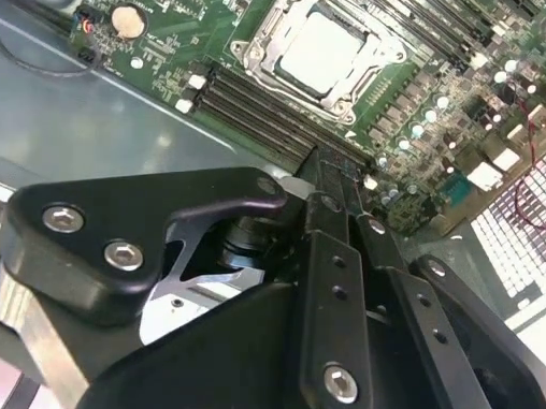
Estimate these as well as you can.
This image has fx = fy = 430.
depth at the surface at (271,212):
0.110 metres.
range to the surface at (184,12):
0.275 metres.
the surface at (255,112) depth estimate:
0.312 metres.
